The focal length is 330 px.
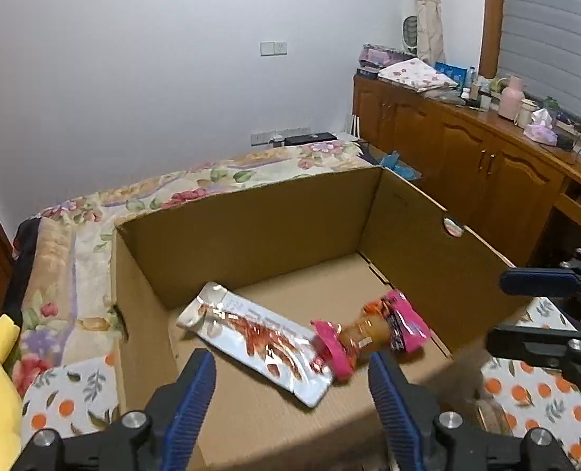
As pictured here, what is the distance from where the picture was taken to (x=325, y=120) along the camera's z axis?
2.222 metres

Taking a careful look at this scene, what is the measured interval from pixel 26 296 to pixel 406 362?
2.624 ft

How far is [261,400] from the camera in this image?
0.263 metres

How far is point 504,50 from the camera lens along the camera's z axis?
1360 mm

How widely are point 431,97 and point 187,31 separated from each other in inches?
54.45

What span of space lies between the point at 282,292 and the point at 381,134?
1.906 meters

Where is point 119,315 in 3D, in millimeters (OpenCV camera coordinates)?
(-121, 54, 202)

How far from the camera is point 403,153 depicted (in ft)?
6.172

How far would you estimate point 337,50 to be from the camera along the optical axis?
192.5 cm

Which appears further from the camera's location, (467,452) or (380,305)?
(380,305)

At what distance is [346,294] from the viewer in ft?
1.223

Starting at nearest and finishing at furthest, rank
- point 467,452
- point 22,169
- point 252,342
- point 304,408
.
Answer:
point 467,452
point 304,408
point 252,342
point 22,169

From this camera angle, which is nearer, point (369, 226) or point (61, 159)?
point (369, 226)

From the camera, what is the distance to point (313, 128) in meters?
2.225

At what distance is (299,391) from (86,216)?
3.456 feet

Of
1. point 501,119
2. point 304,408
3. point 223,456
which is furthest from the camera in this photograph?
point 501,119

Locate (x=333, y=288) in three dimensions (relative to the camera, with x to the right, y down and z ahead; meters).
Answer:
(0.051, 0.062, 0.380)

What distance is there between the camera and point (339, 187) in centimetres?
36.2

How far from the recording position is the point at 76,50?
50.15 inches

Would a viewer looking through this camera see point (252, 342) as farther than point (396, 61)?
No

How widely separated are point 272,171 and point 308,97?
1.071 metres

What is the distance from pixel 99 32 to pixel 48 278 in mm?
1438

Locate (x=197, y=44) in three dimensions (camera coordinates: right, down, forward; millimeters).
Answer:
(-523, -1112, 1584)
